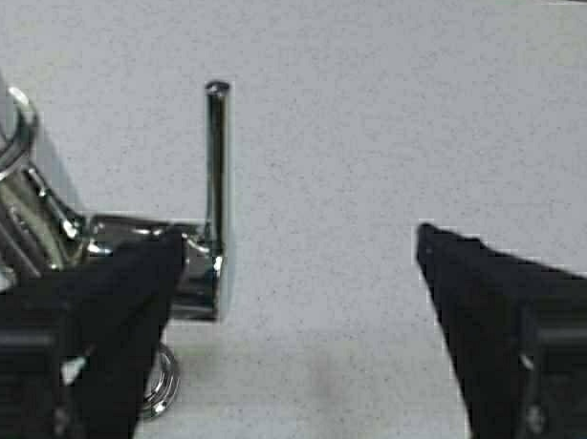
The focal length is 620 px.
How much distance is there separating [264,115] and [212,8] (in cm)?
15.4

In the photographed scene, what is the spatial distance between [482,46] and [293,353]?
36.3 cm

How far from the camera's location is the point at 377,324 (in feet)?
1.427

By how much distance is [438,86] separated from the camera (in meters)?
0.562

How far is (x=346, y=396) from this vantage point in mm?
407

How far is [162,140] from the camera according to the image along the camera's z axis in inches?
20.33

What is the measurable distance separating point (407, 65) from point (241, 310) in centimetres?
29.0

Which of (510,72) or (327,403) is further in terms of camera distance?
(510,72)

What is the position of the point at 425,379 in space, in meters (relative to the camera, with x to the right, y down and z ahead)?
(0.090, 0.109, 0.414)

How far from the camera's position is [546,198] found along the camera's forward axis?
496mm

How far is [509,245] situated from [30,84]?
0.429 meters

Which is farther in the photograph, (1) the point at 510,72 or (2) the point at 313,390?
(1) the point at 510,72

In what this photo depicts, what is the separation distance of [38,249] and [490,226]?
35.6 cm

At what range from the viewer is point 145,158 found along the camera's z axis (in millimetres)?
504

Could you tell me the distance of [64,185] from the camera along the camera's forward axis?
0.226 meters

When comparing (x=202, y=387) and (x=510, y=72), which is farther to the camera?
(x=510, y=72)

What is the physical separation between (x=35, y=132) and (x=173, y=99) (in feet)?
1.154

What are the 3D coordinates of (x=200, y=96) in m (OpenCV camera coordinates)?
(-0.083, -0.109, 0.546)

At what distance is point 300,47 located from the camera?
1.924 feet

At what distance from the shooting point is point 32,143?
0.655ft

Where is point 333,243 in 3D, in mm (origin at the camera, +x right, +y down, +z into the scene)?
(30, 19, 469)
